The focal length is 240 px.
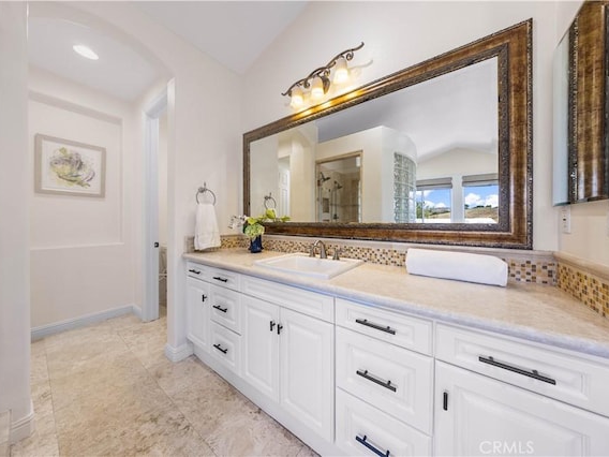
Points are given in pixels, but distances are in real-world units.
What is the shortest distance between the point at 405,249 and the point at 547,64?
41.6 inches

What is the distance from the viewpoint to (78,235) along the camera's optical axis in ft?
8.93

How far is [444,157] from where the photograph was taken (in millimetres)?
1293

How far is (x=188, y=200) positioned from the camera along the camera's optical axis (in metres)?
2.12

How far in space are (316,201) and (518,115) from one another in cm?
127

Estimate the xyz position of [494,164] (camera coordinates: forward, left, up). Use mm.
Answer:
(1145, -943, 316)

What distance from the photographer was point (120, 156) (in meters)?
2.99

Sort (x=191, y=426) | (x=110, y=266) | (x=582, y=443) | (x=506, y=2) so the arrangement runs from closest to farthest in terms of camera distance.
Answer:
(x=582, y=443)
(x=506, y=2)
(x=191, y=426)
(x=110, y=266)

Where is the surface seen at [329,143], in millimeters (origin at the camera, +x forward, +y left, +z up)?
(1819, -199, 651)

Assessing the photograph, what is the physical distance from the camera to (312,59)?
191 centimetres

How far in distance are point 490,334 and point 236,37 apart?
2729mm

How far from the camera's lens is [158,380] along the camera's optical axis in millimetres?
1800

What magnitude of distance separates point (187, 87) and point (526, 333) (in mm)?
2641

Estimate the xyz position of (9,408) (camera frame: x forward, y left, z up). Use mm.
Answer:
(1289, 1509, -920)

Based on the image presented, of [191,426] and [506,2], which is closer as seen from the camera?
[506,2]

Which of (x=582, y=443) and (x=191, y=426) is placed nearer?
(x=582, y=443)

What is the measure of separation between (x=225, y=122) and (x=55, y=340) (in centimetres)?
266

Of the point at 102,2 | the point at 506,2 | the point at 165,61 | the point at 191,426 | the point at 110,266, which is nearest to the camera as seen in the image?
the point at 506,2

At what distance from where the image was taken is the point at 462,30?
4.04ft

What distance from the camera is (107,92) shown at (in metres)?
2.78

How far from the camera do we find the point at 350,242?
5.60 ft

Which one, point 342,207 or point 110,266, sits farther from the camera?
point 110,266

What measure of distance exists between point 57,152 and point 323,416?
135 inches
